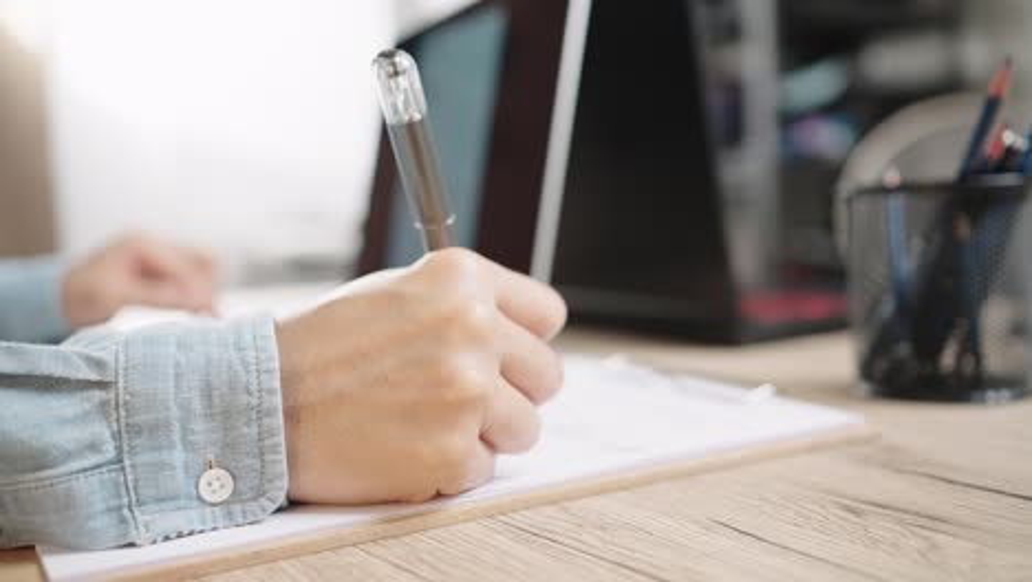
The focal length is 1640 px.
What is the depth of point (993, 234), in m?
0.73
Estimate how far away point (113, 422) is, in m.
0.56
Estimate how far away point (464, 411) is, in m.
0.58
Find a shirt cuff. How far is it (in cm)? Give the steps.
Pixel: (201, 426)
Endpoints: (192, 532), (208, 322)
Size in the image = sqrt((208 - 192)**2 + (532 - 322)**2) = 211 px
True size ~ 7.3 cm
Distance = focal length * true size / size in the image = 1640 * 7.3 / 211 = 56.7 cm
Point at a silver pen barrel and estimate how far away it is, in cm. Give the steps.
Pixel: (413, 146)
Endpoints: (391, 49), (439, 248)
Size in the image = sqrt((439 - 391)**2 + (248 - 49)**2) = 205 px
True size ~ 8.2 cm
Distance = focal length * true size / size in the image = 1640 * 8.2 / 205 = 65.6 cm
